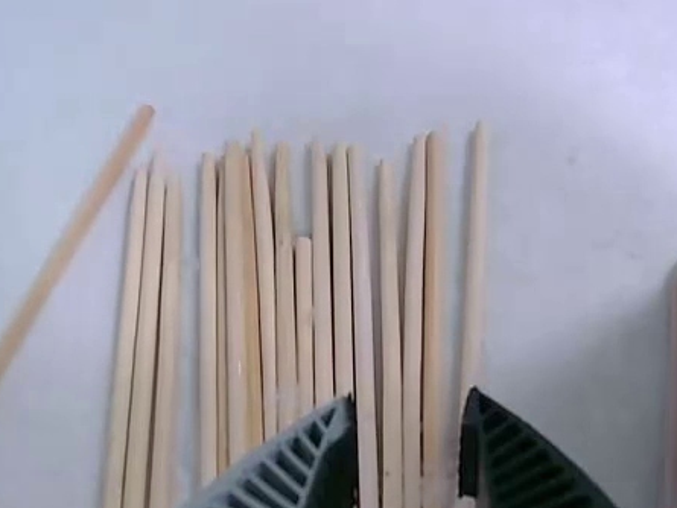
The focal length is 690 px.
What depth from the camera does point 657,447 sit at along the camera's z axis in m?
0.203

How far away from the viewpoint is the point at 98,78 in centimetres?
24.3

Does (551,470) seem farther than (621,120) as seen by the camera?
No

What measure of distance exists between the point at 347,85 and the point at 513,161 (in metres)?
0.062

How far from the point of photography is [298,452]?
12.1 centimetres

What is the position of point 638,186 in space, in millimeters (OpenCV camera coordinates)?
(99, -23, 226)

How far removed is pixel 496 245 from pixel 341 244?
50 millimetres

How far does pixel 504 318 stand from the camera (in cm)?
21.5

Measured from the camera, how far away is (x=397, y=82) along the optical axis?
0.783 feet

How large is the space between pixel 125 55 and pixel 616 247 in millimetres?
177

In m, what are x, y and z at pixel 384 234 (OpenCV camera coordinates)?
(0.015, -0.006, 0.224)

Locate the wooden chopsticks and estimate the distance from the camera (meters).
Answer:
(320, 289), 0.222 meters

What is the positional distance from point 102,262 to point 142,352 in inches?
1.24

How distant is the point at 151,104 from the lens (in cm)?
23.9

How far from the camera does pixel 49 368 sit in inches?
8.51

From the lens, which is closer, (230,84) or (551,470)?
(551,470)

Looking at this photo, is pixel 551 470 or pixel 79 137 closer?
pixel 551 470

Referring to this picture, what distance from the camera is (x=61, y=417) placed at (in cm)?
21.3
